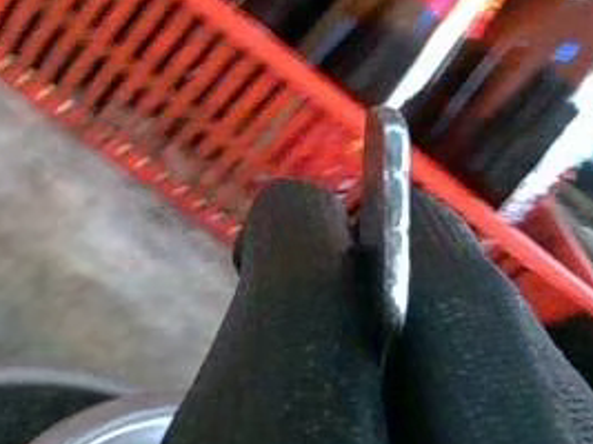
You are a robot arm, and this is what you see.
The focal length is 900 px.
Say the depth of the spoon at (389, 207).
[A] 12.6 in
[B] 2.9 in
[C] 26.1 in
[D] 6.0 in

[B] 2.9 in

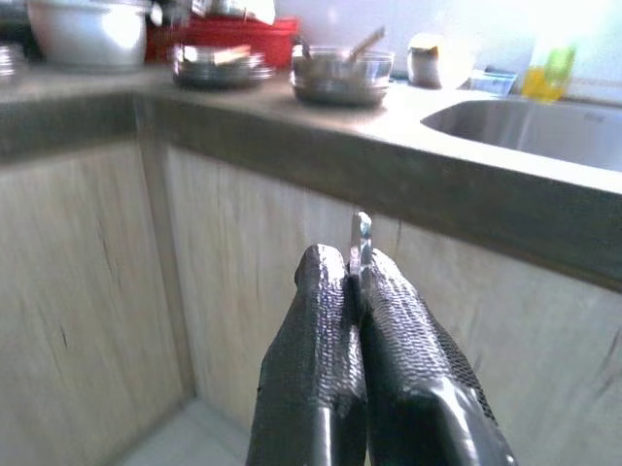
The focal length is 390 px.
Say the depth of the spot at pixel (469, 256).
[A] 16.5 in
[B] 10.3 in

[A] 16.5 in

